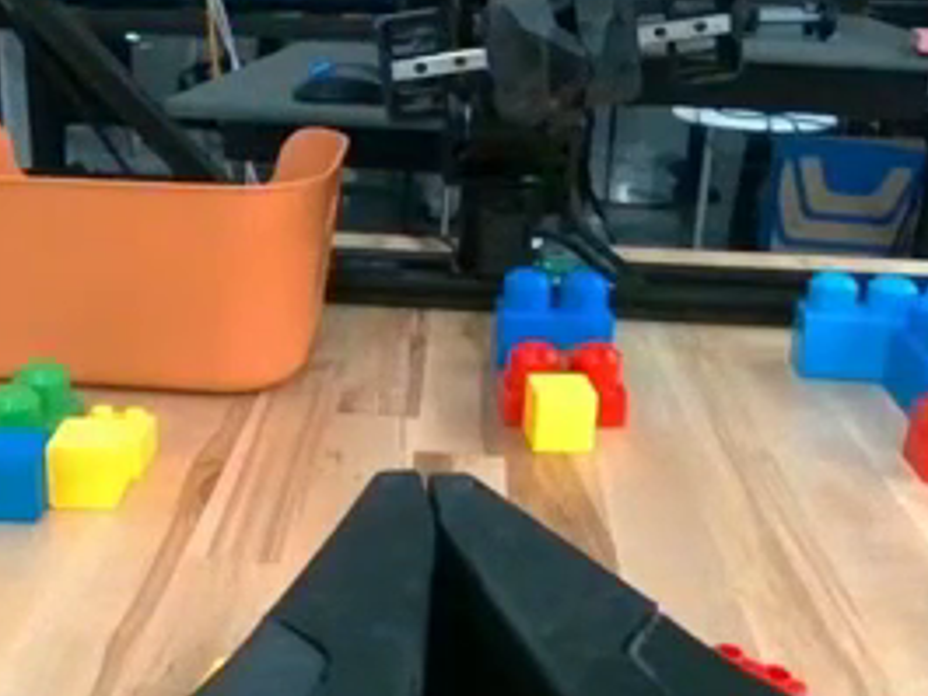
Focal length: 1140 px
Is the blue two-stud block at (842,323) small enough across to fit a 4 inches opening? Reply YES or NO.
YES
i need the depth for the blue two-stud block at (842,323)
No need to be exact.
26 inches from the camera.
